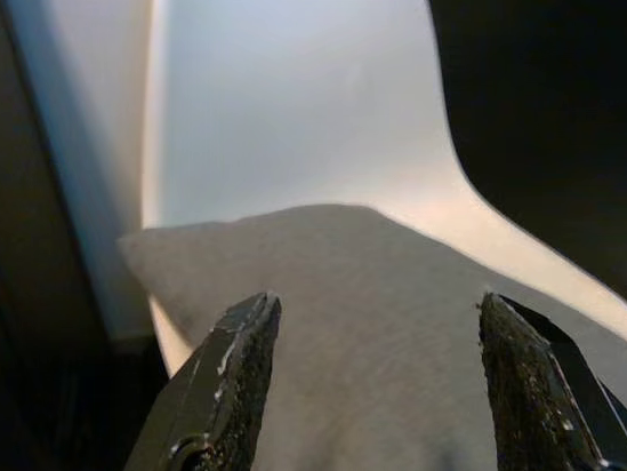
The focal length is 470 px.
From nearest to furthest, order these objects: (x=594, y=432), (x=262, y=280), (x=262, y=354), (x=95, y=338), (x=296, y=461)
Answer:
(x=594, y=432) → (x=262, y=354) → (x=296, y=461) → (x=262, y=280) → (x=95, y=338)

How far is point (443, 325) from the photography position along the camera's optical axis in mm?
287

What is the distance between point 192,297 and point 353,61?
31.4 cm

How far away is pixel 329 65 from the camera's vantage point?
495 mm

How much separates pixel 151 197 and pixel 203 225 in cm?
5.6

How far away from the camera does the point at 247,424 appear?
0.287ft

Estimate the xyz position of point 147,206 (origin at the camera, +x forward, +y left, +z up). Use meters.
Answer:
(0.430, 0.153, 0.027)

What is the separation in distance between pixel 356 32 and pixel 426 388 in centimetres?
38.7

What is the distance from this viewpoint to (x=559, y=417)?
7.2 centimetres

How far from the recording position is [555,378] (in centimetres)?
7.8

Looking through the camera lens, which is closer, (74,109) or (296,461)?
(296,461)

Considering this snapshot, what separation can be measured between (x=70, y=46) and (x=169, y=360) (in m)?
0.42

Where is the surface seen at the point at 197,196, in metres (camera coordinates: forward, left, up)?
(0.449, 0.112, 0.039)

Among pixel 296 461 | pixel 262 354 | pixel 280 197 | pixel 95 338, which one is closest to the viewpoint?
pixel 262 354

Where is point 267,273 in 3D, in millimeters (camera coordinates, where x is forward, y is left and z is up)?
(339, 33, -27)

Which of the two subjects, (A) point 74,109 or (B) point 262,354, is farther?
(A) point 74,109

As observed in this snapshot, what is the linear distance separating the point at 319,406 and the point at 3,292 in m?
0.30

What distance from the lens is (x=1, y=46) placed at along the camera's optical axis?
0.47 m

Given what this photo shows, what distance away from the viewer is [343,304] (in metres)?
0.30

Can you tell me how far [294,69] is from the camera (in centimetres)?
47.8

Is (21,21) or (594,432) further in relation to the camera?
(21,21)

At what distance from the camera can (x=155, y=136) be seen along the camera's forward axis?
0.41 m
